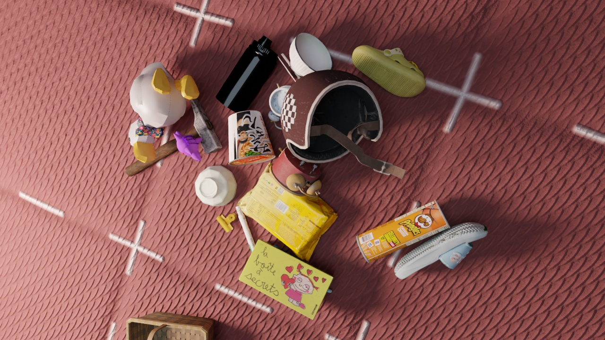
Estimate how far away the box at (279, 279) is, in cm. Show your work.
Edge pixels: (247, 260), (323, 299)
Physical span across the view ≈ 22.4 cm
Span in pixels = √((323 − 247)² + (299 − 260)²) = 85 px
Focal length ≈ 430 px
Distance from the camera = focal length × physical span / span in pixels = 430 × 22.4 / 85 = 113.3 cm
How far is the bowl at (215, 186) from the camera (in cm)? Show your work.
Edge pixels: (194, 186), (236, 186)
Physical span across the view ≈ 11.6 cm
Span in pixels = 236 − 194 = 42 px
Distance from the camera = focal length × physical span / span in pixels = 430 × 11.6 / 42 = 118.8 cm
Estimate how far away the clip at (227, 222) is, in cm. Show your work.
Edge pixels: (216, 219), (236, 219)
Physical span across the view ≈ 5.5 cm
Span in pixels = 236 − 216 = 20 px
Distance from the camera = focal length × physical span / span in pixels = 430 × 5.5 / 20 = 118.2 cm
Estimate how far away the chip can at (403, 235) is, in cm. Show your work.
Edge pixels: (359, 250), (443, 213)
Physical span across the view ≈ 22.6 cm
Span in pixels = √((443 − 359)² + (250 − 213)²) = 92 px
Distance from the camera = focal length × physical span / span in pixels = 430 × 22.6 / 92 = 105.6 cm
